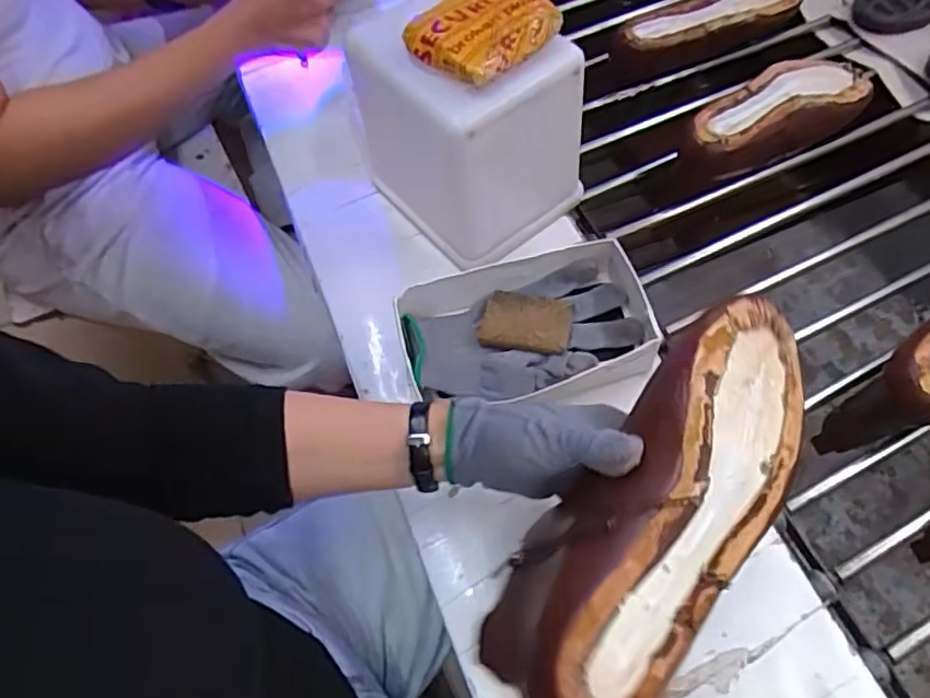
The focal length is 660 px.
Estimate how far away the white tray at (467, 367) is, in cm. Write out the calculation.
Edge pixels: (413, 370), (654, 312)
Physical size ≈ 19.6 cm
Apparent size = √((654 - 413)² + (370 - 312)²) = 248 px
Depth = focal length × physical size / apparent size = 660 × 19.6 / 248 = 52.2 cm
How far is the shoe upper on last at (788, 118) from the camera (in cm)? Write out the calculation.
Edge pixels: (680, 165), (870, 79)
Physical size ≈ 22.2 cm
Apparent size = √((870 - 680)² + (165 - 79)²) = 209 px
Depth = focal length × physical size / apparent size = 660 × 22.2 / 209 = 70.1 cm
